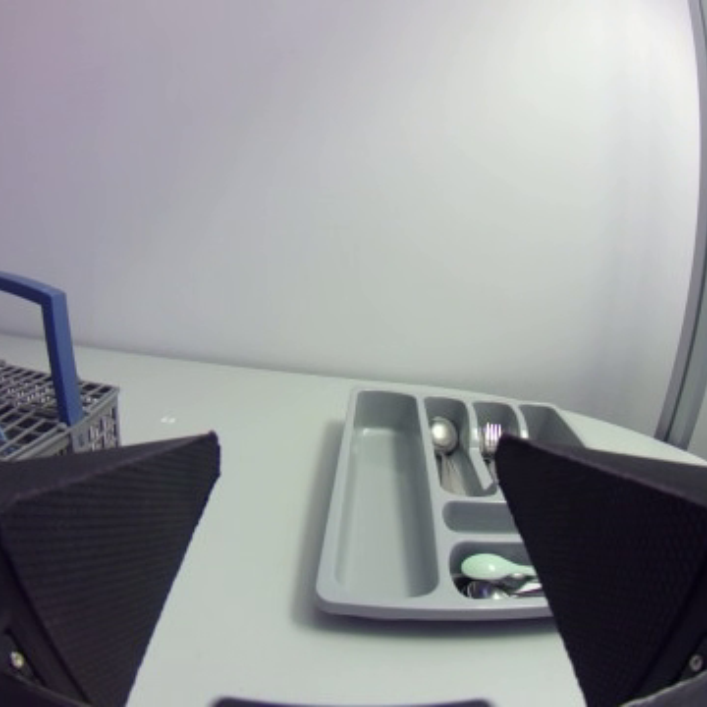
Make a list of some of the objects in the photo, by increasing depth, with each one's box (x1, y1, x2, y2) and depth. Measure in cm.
gray cutlery tray: [316, 389, 581, 621]; 36.4 cm
metal spoon: [430, 416, 463, 493]; 54.9 cm
metal fork: [481, 422, 503, 483]; 56.5 cm

